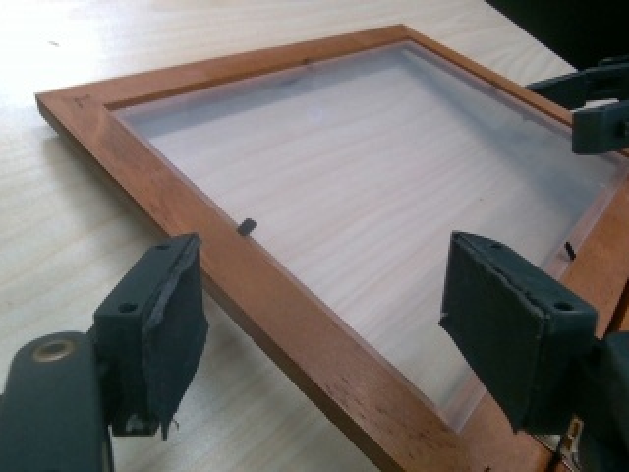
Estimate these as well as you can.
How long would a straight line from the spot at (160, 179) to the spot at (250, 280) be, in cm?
5.3 centimeters.
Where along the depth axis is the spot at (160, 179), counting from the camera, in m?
0.137 meters.
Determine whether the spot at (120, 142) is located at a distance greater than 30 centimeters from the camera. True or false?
False.
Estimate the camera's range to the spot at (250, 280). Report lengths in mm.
111 millimeters.
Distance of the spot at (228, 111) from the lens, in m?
0.208 meters.
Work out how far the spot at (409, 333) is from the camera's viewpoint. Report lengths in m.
0.174 meters.
